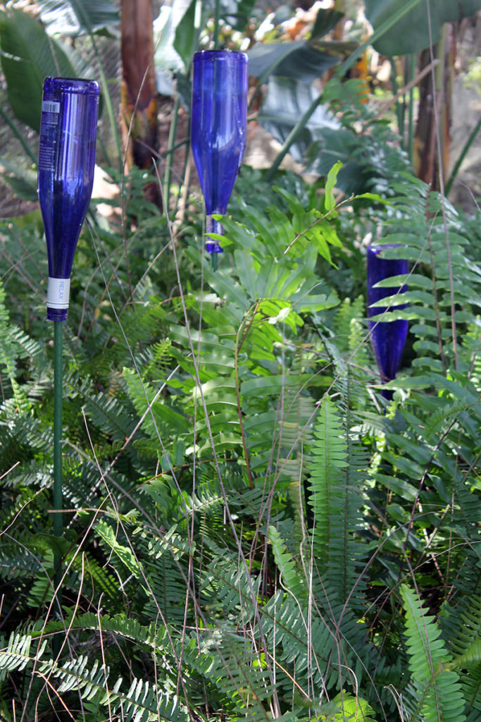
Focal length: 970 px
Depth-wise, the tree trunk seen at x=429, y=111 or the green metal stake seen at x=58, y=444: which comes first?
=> the green metal stake
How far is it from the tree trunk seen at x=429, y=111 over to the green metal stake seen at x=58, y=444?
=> 1.77 m
